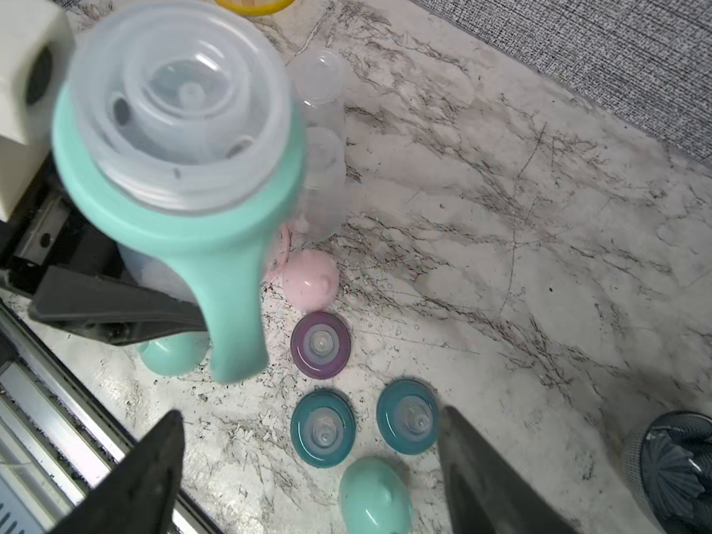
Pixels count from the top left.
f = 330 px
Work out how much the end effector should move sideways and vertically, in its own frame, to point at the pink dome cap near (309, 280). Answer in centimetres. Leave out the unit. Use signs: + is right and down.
(-0.6, 10.6)
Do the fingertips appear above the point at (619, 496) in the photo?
yes
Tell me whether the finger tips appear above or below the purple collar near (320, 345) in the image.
below
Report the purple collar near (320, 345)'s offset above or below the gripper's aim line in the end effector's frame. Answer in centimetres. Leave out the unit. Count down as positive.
16.8
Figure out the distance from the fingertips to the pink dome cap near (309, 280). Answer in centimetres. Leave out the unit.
26.3
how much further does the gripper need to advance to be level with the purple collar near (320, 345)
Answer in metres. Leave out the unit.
0.214
